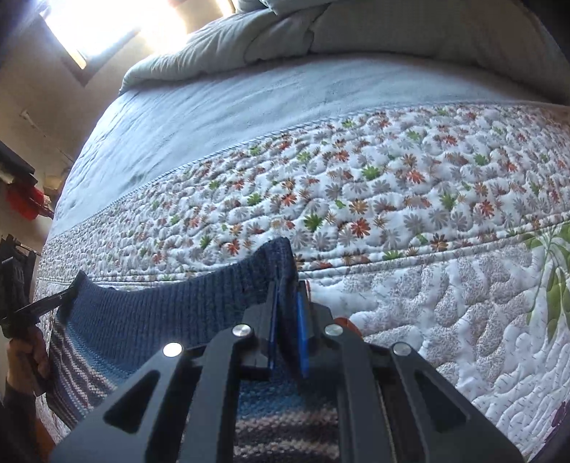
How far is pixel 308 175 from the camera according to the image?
0.581 feet

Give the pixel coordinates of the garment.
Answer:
(159, 315)

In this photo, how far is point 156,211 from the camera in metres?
0.243

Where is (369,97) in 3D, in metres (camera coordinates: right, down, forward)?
(0.091, -0.146, 0.197)

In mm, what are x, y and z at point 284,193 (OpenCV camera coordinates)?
(0, -31, 178)

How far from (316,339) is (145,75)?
998mm

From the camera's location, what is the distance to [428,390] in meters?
0.047

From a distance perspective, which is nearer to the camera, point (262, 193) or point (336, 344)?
point (336, 344)

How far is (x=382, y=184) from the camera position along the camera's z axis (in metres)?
0.148

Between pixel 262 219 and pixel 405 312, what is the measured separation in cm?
12.3

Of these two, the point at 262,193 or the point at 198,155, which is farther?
the point at 198,155

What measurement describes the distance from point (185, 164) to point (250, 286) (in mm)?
209

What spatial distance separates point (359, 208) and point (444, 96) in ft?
0.580

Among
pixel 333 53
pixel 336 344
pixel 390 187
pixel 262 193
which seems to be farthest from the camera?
pixel 333 53

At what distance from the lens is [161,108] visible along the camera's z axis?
45.7cm

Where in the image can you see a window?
(104, 18)

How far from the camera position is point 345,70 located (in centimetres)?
23.9

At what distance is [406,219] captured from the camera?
0.130 metres

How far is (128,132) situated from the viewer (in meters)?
0.483
